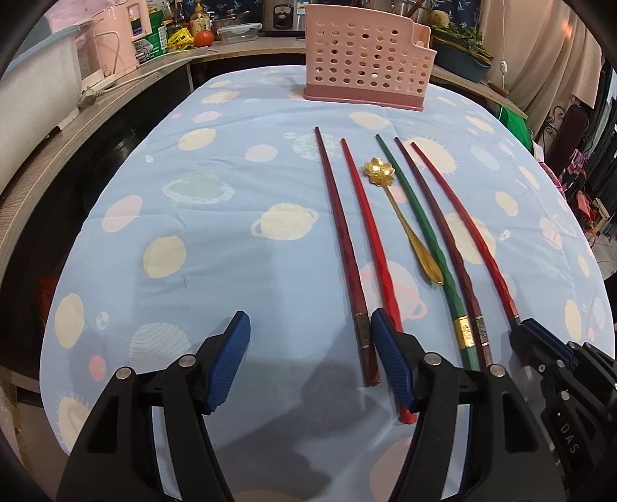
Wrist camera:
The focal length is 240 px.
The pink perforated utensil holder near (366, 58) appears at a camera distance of 23cm.
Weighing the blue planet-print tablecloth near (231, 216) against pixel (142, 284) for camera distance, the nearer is pixel (142, 284).
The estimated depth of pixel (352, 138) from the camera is 22cm.
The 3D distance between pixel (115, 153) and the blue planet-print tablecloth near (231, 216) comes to 45cm.
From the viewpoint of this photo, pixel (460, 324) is 12cm away.
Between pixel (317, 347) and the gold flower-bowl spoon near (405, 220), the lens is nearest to pixel (317, 347).
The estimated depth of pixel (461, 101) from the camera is 38cm.
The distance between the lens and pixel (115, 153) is 35cm.
